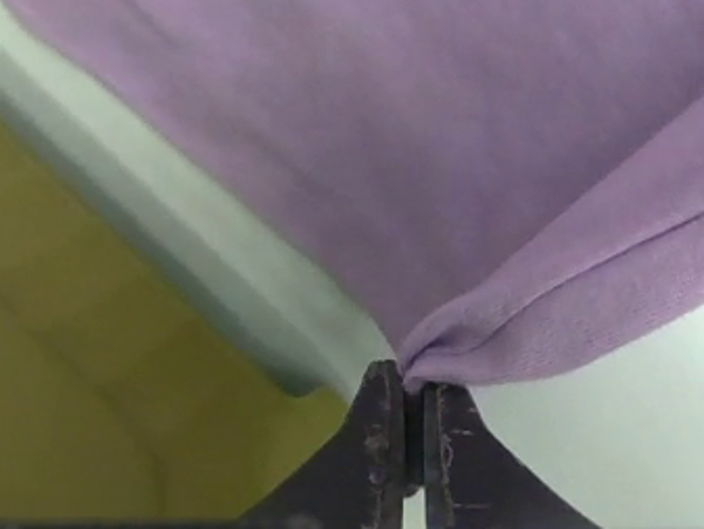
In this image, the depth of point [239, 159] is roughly 8.2 in.
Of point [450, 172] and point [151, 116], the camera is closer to point [450, 172].
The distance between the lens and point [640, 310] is 5.6 in.
